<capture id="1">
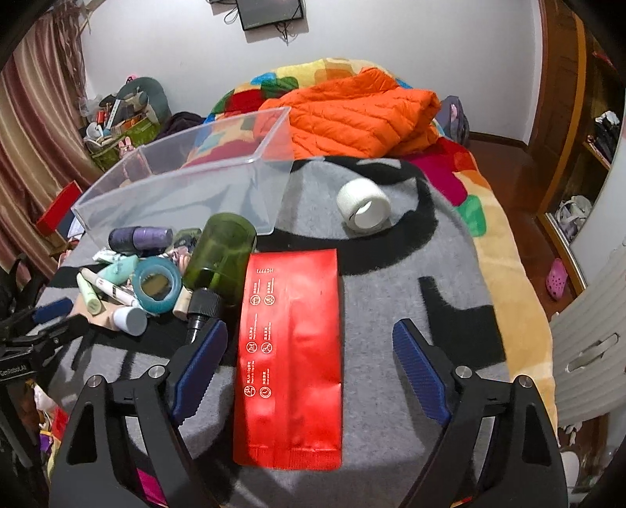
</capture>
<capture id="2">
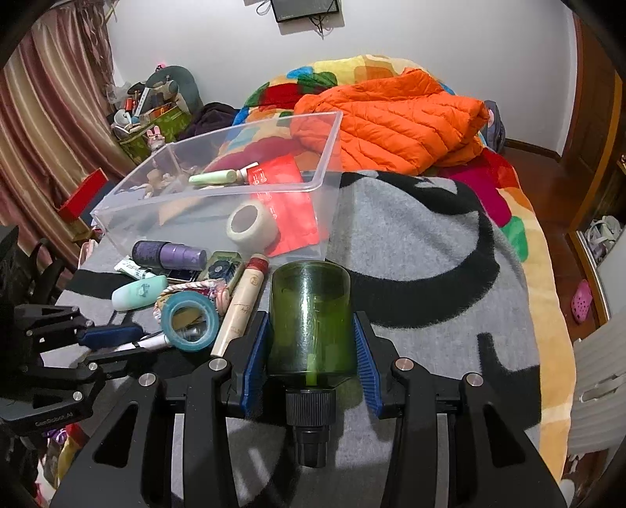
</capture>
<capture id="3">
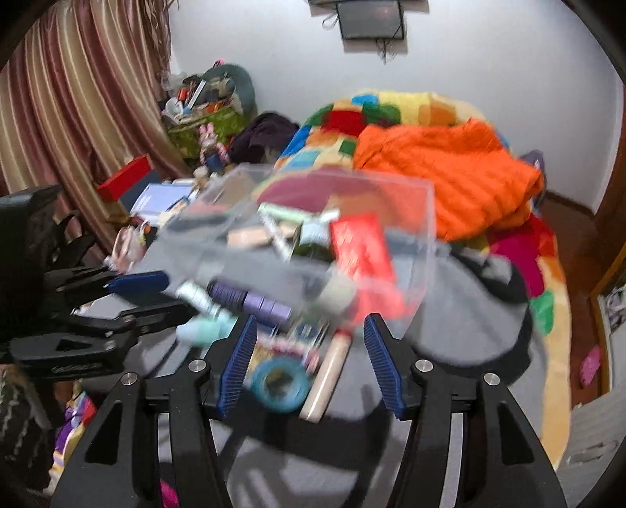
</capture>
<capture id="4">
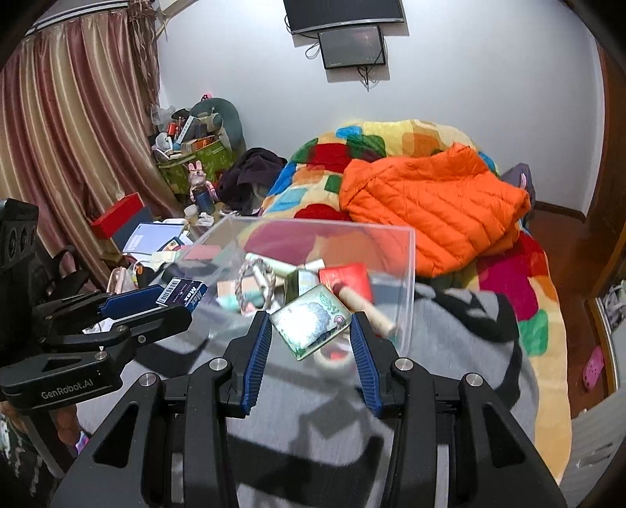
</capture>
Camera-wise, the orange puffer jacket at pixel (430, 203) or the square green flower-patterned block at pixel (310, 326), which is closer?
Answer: square green flower-patterned block
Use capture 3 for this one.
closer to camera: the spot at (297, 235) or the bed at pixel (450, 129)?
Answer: spot at (297, 235)
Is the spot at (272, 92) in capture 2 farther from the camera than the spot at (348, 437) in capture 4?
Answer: Yep.
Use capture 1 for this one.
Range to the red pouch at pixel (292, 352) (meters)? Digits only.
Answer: 0.12
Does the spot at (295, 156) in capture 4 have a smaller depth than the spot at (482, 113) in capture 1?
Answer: Yep.
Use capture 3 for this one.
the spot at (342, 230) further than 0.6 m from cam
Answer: Nope.
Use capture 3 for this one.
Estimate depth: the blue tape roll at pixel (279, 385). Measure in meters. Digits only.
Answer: 0.17
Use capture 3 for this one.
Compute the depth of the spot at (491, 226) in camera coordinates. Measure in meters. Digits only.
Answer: 0.42
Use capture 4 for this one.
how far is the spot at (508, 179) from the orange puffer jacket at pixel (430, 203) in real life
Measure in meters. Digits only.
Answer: 1.41
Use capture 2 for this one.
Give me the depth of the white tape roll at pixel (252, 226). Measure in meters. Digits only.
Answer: 0.16
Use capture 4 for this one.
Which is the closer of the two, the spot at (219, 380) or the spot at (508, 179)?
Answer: spot at (219, 380)
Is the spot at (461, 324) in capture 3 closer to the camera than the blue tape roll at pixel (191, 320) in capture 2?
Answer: Nope.
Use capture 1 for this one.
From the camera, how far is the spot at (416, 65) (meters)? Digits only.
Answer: 1.15
